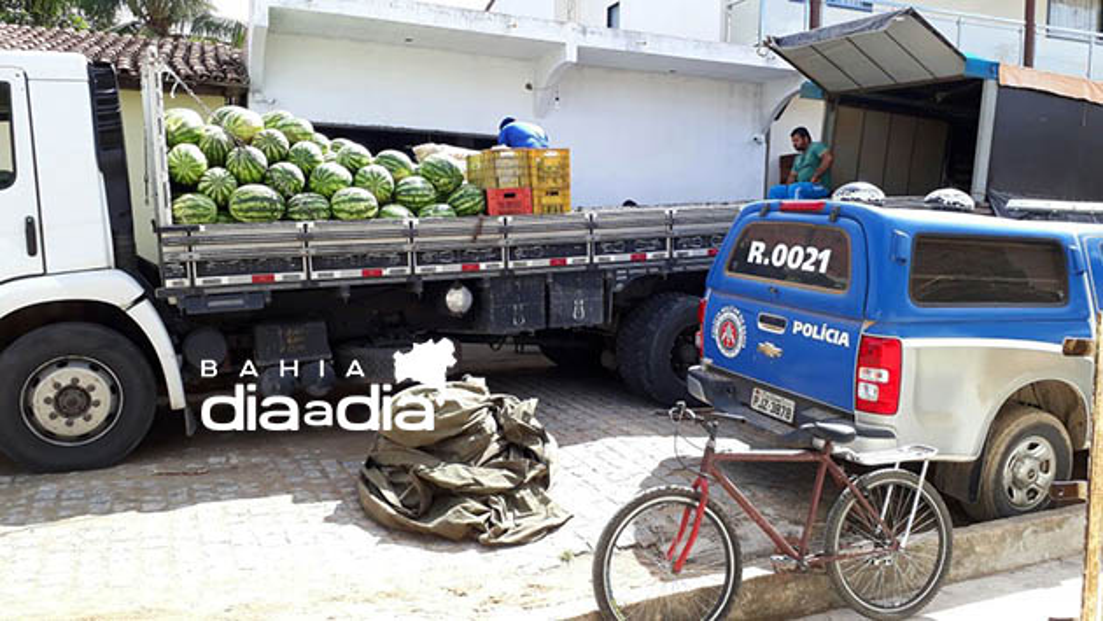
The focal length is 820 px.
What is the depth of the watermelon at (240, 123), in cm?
638.3
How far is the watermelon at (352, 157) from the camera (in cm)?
659.0
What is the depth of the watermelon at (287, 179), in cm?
612.1
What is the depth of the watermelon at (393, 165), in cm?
667.6
